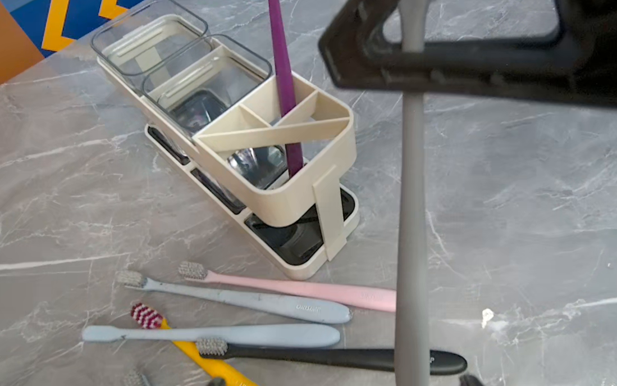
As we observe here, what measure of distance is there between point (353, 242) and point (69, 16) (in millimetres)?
488

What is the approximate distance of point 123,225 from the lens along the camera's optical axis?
357 mm

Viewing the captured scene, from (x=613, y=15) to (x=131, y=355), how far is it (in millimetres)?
327

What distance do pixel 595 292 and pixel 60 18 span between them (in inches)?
25.95

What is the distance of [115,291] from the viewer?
32.4cm

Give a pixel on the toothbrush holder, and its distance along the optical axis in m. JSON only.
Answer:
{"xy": [343, 150], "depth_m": 0.233}

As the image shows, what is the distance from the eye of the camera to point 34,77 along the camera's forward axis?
1.627 feet

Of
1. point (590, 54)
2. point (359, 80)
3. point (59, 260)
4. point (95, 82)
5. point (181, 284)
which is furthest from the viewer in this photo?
point (95, 82)

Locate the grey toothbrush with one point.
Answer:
(411, 259)

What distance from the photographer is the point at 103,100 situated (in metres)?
0.455

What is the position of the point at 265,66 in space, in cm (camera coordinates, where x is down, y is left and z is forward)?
(-9.1, 3.2, 29.2)

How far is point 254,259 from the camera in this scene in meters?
0.319

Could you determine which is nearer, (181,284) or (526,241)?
(526,241)

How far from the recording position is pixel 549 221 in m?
0.294

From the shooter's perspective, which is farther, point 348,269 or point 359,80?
point 348,269

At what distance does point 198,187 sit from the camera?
357mm

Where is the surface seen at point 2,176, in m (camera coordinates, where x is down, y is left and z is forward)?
(-0.017, 0.304, 0.412)

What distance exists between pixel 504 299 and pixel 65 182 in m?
0.409

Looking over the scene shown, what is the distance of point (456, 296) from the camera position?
0.276 metres
